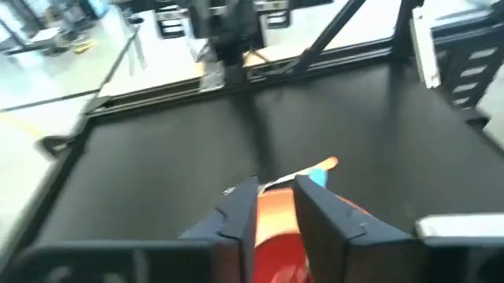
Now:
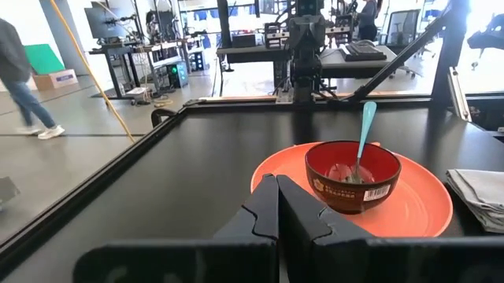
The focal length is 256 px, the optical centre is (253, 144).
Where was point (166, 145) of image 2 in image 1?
[68, 207]
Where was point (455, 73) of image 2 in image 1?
[420, 17]
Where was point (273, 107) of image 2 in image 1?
[199, 96]
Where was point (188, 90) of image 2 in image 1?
[111, 19]
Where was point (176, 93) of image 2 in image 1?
[96, 28]
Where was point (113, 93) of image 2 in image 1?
[13, 45]
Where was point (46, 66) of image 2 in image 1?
out of view
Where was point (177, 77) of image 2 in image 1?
[91, 4]
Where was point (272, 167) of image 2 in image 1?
hidden
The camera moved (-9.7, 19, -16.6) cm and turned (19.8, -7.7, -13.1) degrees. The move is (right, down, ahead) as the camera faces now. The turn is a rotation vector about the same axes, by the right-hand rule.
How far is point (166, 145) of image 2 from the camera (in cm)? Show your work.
In image 1: (68, 207)
Lens distortion: small
With the camera's turn undone = (68, 207) rotated by (-19.8, 7.7, 13.1) degrees = (78, 257)
Shift in y = 257 - 145 = 112 px
Pixels from centre = 257 - 144 = 113 px
Depth = (focal length * move down - pixels from centre * move ahead) / shift = (256 * 19 - 113 * (-16.6)) / 112 = (4864 - (-1875.8)) / 112 = 6739.8 / 112 = 60.2 cm
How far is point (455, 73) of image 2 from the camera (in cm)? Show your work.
In image 1: (420, 17)
Lens distortion: small
With the camera's turn undone = (420, 17) rotated by (-19.8, 7.7, 13.1) degrees = (473, 151)
Shift in y = 151 - 73 = 78 px
Pixels from centre = 151 - 144 = 7 px
Depth = (focal length * move down - pixels from centre * move ahead) / shift = (256 * 19 - 7 * (-16.6)) / 78 = (4864 - (-116.2)) / 78 = 4980.2 / 78 = 63.8 cm
